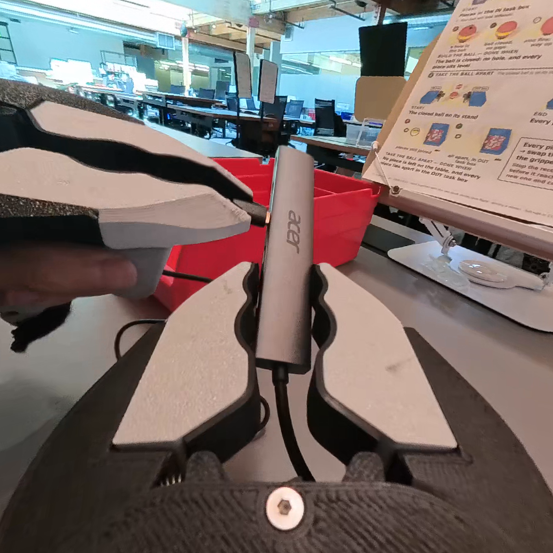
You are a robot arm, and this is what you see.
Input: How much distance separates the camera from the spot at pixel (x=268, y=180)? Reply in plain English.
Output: The z-distance from the camera to the spot at pixel (x=268, y=180) is 53 centimeters.
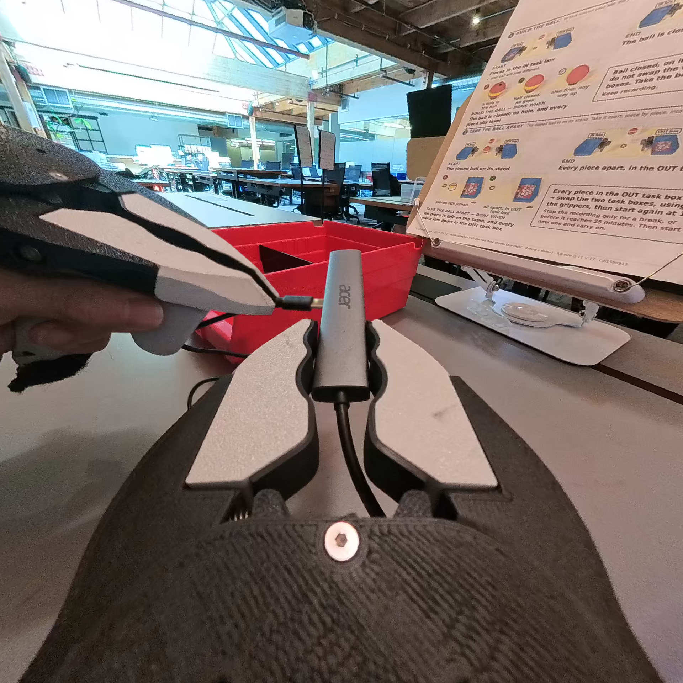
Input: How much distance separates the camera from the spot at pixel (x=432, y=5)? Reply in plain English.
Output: The z-distance from the camera to the spot at pixel (x=432, y=5) is 490 centimeters.
